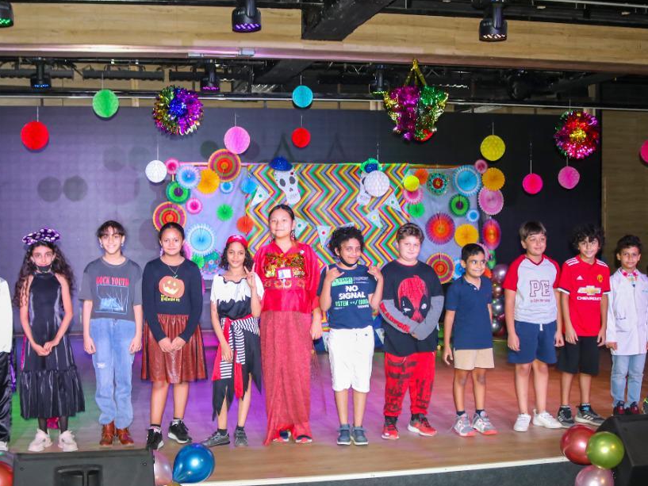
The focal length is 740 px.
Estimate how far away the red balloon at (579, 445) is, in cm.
403.5
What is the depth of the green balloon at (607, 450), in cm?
375.4
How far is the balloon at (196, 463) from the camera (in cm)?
381.6
